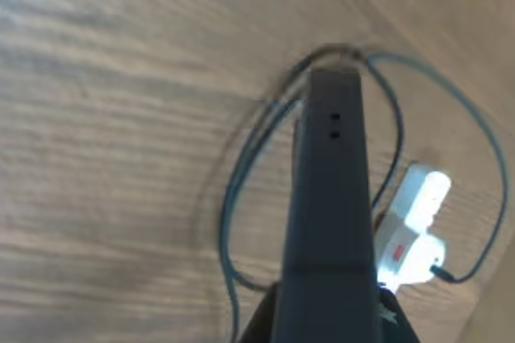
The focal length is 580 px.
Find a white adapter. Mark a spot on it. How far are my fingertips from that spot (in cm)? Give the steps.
Where the fingertips would meet: pixel (335, 313), depth ≈ 9.5 cm
White adapter: pixel (408, 249), depth ≈ 54.1 cm
Forward = object depth - fingertip depth = 54.1 - 9.5 = 44.6 cm
Right of the fingertips ≈ 6.3 cm
Down from the fingertips ≈ 9.8 cm
Total distance = √(forward² + right² + down²) = √(44.6² + 6.3² + 9.8²) = 46.1 cm
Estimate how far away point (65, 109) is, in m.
0.295
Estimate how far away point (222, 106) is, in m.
0.371
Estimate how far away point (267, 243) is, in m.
0.461
